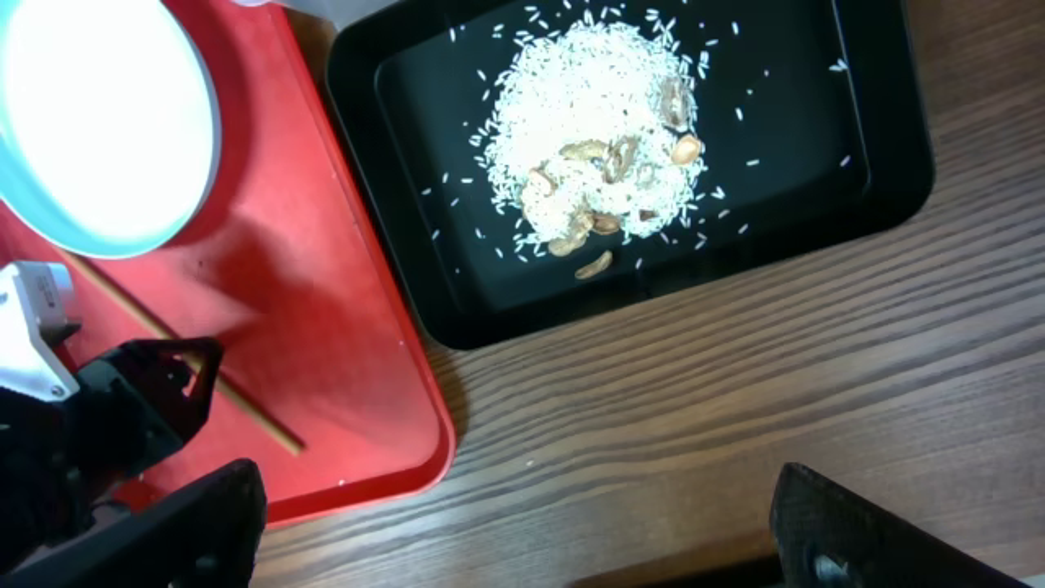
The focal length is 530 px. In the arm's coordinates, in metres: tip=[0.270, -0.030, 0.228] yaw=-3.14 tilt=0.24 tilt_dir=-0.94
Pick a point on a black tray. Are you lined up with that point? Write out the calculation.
Black tray: at (825, 115)
Spot straight below the gripper: (574, 260)
Gap right in the picture: about 0.131 m
Gap up in the picture: about 0.084 m
Picture right, in the arm's axes = (cos(yaw), sin(yaw)) = (cos(-3.14), sin(-3.14)) = (-1.000, -0.002)
Picture up, in the arm's axes = (-sin(yaw), cos(yaw)) = (0.002, -1.000)
Move = gap right * picture right + gap up * picture up = 0.131 * (-1.000, -0.002) + 0.084 * (0.002, -1.000) = (-0.131, -0.084) m
New position = tip + move = (0.270, -0.030) + (-0.131, -0.084) = (0.139, -0.114) m
Distance to move = sqrt((-0.131)^2 + (-0.084)^2) = 0.156 m
Lined up (within 0.02 m)? 0.156 >= 0.02, so no
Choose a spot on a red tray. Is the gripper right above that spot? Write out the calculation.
Red tray: at (270, 278)
Spot straight below the gripper: (574, 260)
Gap right in the picture: about -0.205 m
Gap up in the picture: about -0.021 m
Picture right, in the arm's axes = (cos(yaw), sin(yaw)) = (cos(-3.14), sin(-3.14)) = (-1.000, -0.002)
Picture up, in the arm's axes = (-sin(yaw), cos(yaw)) = (0.002, -1.000)
Move = gap right * picture right + gap up * picture up = -0.205 * (-1.000, -0.002) + (-0.021) * (0.002, -1.000) = (0.205, 0.021) m
New position = tip + move = (0.270, -0.030) + (0.205, 0.021) = (0.475, -0.009) m
Distance to move = sqrt(0.205^2 + 0.021^2) = 0.206 m
Lined up (within 0.02 m)? 0.206 >= 0.02, so no
